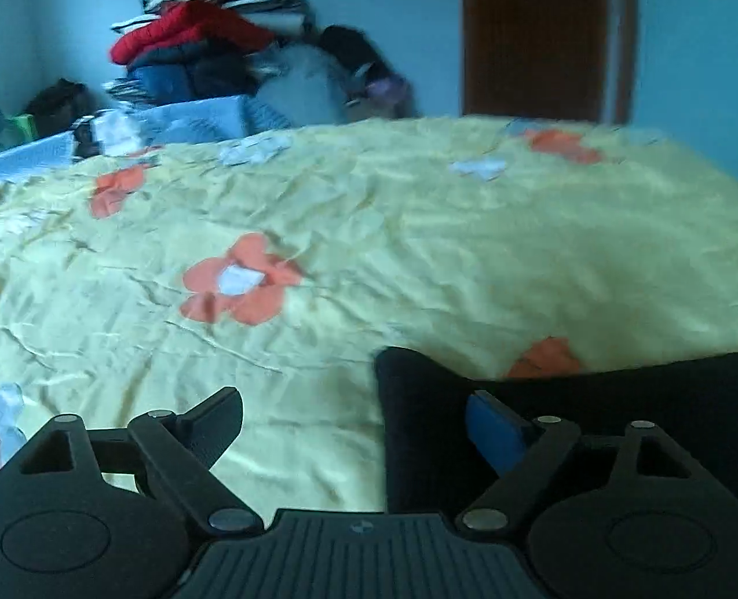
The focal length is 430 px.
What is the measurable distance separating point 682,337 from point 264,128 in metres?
0.888

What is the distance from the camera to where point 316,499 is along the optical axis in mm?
168

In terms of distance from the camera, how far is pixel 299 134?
56.4cm

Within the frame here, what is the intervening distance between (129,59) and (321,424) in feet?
6.508

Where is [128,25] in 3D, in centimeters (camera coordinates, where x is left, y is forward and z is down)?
(114.9, 151.9, -131.3)

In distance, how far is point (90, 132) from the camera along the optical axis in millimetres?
704

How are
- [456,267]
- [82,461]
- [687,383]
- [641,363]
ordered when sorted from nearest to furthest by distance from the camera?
[82,461], [687,383], [641,363], [456,267]

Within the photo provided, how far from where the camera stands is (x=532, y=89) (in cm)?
209.1

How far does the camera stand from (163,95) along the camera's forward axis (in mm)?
1388

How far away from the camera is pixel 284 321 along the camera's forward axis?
0.257 m

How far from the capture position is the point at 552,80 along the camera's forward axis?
2.047 m

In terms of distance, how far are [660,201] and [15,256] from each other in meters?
0.678

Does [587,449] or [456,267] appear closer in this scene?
[587,449]

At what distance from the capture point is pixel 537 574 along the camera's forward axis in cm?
4.9

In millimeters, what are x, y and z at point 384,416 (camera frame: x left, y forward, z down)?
(-7, 194, 54)

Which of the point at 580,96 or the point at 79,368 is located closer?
the point at 79,368

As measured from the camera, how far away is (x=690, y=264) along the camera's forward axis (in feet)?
0.897

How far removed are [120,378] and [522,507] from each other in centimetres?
23.5

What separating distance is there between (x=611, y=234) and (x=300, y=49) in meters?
1.869

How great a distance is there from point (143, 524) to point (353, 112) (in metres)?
2.020

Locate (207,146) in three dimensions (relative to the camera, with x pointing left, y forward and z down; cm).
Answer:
(23.8, 57.5, -22.5)

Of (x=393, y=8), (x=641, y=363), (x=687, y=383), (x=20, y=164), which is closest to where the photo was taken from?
(x=687, y=383)

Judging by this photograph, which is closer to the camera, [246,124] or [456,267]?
[456,267]
